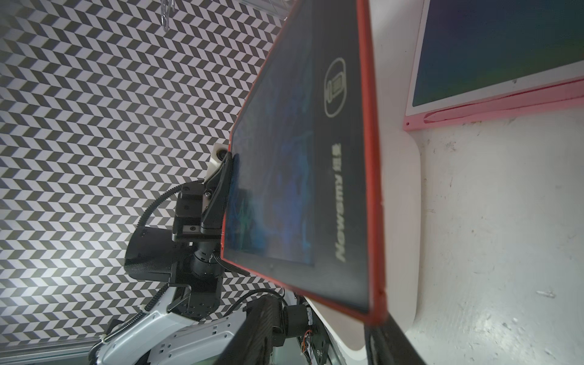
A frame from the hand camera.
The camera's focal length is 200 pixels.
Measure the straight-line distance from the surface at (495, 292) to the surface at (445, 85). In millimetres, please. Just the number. 174
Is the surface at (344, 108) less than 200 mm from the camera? yes
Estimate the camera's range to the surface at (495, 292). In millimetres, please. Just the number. 154
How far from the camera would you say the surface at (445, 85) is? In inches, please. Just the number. 7.9
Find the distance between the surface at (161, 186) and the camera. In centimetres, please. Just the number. 61.0
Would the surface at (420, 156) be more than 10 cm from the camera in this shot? yes
